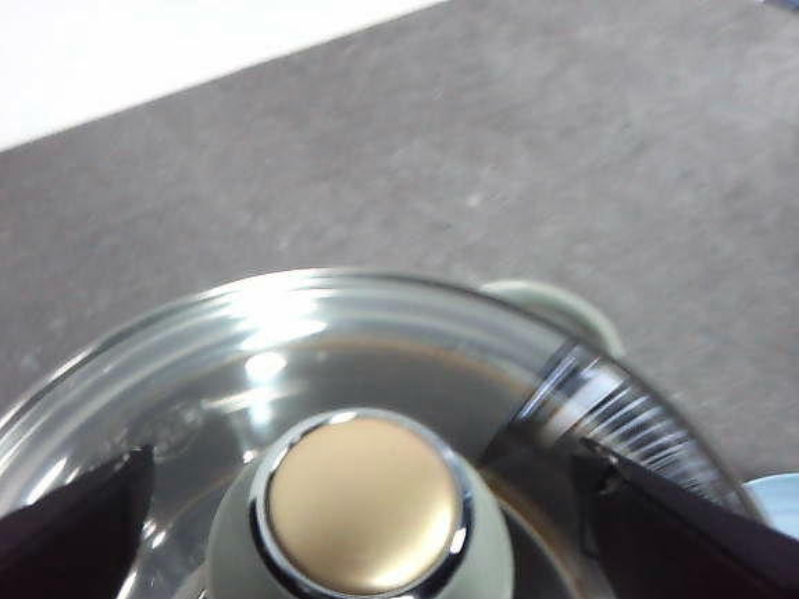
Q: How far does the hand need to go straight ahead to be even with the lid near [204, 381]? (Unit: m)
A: 0.093 meters
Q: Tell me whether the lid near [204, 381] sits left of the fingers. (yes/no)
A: Yes
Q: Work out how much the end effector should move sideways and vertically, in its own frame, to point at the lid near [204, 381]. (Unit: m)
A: Left 0.058 meters / down 0.024 meters
